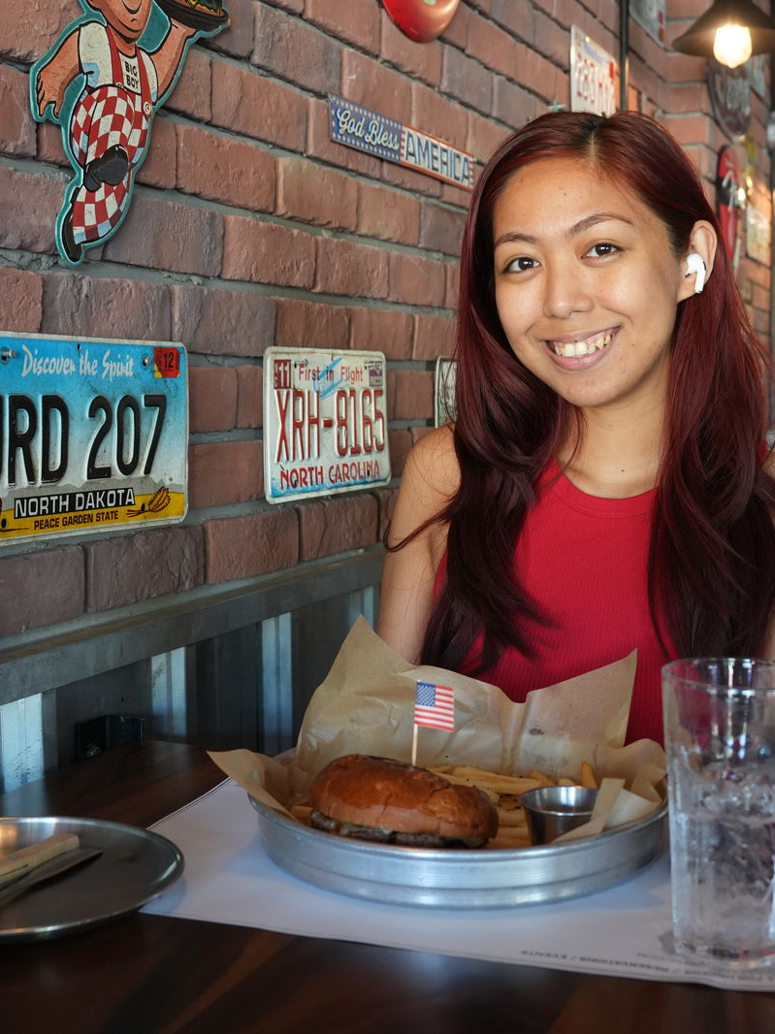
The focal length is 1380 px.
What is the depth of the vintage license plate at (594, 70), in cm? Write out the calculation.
Endpoints: (576, 25), (576, 111)
Real size ≈ 14.9 cm
Size in pixels = 111 − 25 = 86 px
Distance from the camera = focal length × real size ÷ size in pixels = 1380 × 14.9 ÷ 86 = 239.1 cm
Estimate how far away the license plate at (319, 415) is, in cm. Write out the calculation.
Endpoints: (326, 348), (326, 495)
Real size ≈ 15.8 cm
Size in pixels = 495 − 348 = 147 px
Distance from the camera = focal length × real size ÷ size in pixels = 1380 × 15.8 ÷ 147 = 148.3 cm
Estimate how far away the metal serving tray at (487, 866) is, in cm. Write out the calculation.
Endpoints: (261, 840), (668, 846)
Real size ≈ 25.6 cm
Size in pixels = √((668 − 261)² + (846 − 840)²) = 407 px
Distance from the camera = focal length × real size ÷ size in pixels = 1380 × 25.6 ÷ 407 = 86.8 cm
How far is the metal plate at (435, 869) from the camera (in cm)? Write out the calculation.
Endpoints: (260, 843), (668, 845)
Real size ≈ 25.7 cm
Size in pixels = √((668 − 260)² + (845 − 843)²) = 408 px
Distance from the camera = focal length × real size ÷ size in pixels = 1380 × 25.7 ÷ 408 = 86.9 cm
